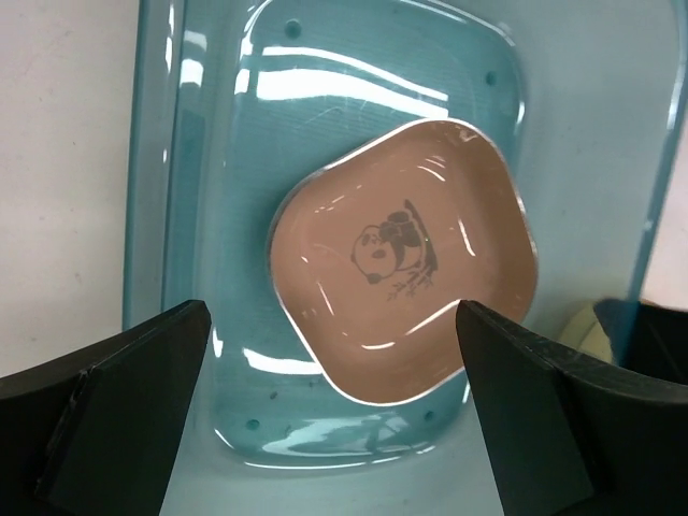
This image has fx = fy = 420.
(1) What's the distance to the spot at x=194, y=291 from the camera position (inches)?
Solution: Maybe 9.3in.
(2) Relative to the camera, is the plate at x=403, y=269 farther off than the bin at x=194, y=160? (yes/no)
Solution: Yes
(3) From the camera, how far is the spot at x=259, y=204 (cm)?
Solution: It's roughly 23.8cm from the lens.
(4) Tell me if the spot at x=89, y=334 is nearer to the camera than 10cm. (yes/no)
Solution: No
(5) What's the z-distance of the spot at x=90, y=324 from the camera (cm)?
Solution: I'd estimate 22.5cm.
